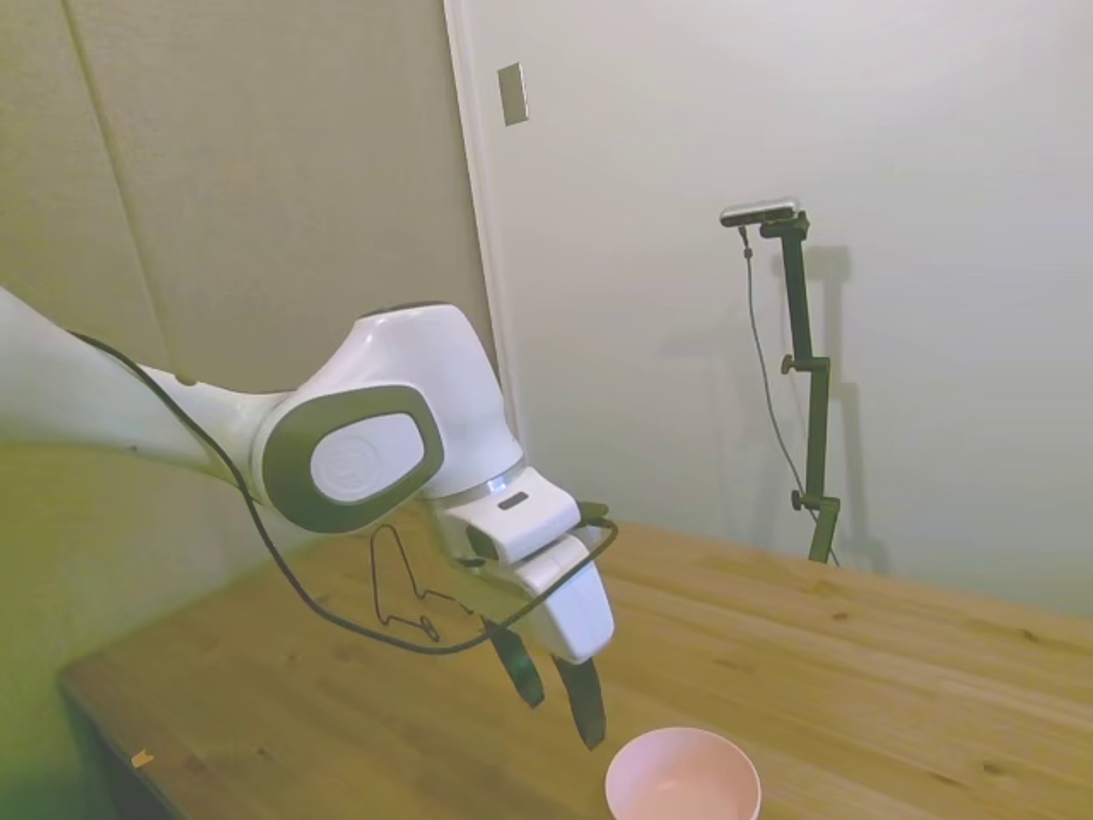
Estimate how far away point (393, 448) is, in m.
0.410
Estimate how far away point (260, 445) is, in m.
0.412
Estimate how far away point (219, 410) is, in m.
0.477
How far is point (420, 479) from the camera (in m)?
0.425
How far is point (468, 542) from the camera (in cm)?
45.5
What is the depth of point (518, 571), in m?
0.430
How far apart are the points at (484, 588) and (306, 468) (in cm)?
19.1
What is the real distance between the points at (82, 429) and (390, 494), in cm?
19.9
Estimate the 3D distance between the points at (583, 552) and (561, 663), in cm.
9.3
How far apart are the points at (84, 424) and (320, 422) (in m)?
0.158
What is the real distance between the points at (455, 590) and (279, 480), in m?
0.235
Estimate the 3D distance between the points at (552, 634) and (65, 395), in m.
0.334
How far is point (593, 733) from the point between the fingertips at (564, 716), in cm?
5.0
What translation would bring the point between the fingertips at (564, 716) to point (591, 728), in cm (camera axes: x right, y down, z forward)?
1.9, -1.2, -4.6
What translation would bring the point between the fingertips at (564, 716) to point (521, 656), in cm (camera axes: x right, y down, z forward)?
-3.5, -3.9, 2.6
